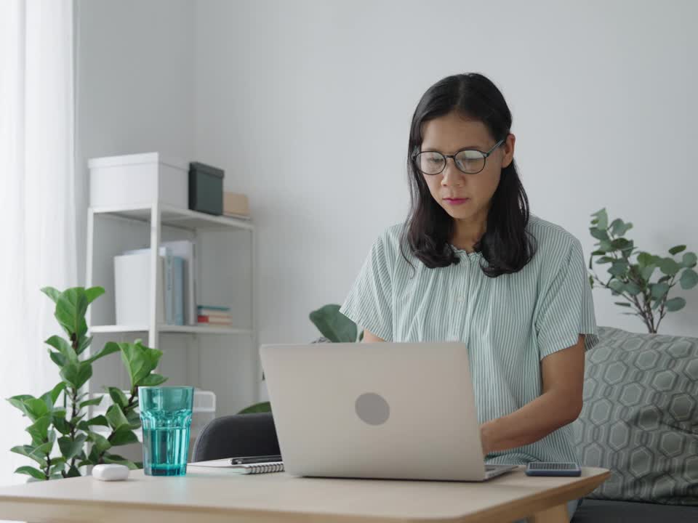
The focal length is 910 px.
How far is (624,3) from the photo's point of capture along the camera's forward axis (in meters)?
2.91

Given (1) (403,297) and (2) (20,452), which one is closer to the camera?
(1) (403,297)

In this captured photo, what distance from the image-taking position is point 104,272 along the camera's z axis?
3.10m

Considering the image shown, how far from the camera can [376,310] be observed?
167 cm

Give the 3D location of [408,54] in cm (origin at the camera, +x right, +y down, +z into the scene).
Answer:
(21, -73, 323)

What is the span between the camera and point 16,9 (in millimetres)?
2700

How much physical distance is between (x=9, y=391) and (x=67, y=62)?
1045mm

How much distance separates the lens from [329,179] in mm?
3326

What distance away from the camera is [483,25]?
3.11 m

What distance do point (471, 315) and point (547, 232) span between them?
7.8 inches

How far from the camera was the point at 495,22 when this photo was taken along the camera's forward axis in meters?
3.09

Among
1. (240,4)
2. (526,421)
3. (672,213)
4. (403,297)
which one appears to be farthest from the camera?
(240,4)

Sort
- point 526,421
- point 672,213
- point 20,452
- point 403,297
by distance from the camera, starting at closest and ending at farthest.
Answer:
point 526,421 < point 403,297 < point 20,452 < point 672,213

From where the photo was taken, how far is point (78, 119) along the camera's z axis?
120 inches

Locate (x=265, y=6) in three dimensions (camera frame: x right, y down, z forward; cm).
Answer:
(-32, -99, 351)

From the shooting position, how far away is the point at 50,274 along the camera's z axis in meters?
2.77

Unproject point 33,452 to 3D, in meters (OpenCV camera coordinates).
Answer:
(-0.78, 0.47, 2.25)

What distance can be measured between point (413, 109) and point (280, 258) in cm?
74

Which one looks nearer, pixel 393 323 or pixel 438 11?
pixel 393 323

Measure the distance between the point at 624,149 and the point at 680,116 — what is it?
19cm

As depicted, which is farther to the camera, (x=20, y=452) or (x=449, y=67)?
(x=449, y=67)

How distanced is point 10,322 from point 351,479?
1.78 m

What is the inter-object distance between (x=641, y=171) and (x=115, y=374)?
1.86 meters
